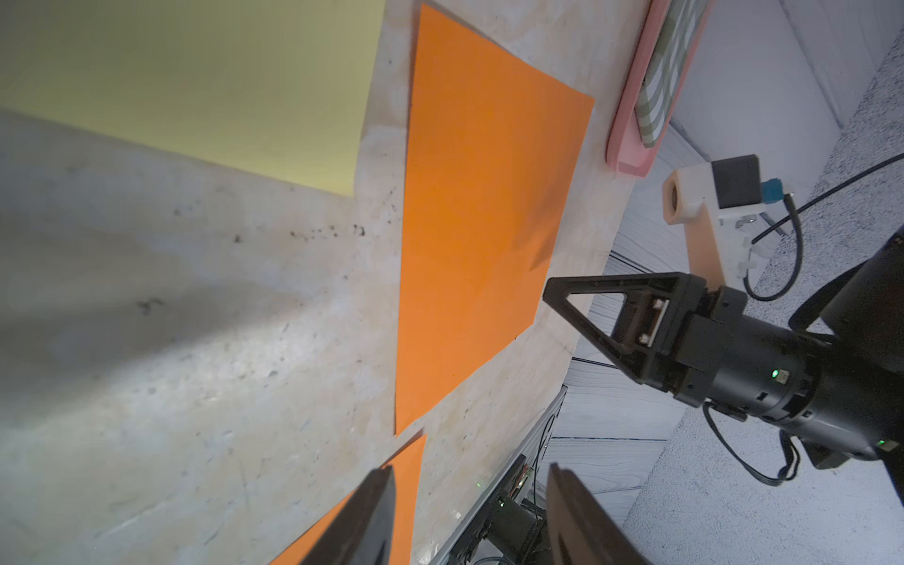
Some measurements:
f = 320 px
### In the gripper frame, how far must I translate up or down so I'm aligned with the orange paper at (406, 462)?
Move 10.2 cm down.

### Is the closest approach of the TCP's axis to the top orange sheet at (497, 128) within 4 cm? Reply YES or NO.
NO

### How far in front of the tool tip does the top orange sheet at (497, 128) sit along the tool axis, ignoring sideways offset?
About 11.8 cm.

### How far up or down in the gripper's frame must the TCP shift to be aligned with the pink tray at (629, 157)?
Shift 5.7 cm up.

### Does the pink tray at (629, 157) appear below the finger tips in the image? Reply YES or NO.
NO.

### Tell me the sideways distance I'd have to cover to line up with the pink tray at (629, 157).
Estimate: 19.5 cm to the right.

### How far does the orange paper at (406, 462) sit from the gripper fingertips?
Roughly 13.6 cm.

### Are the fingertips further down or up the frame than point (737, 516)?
The fingertips are further up in the frame.

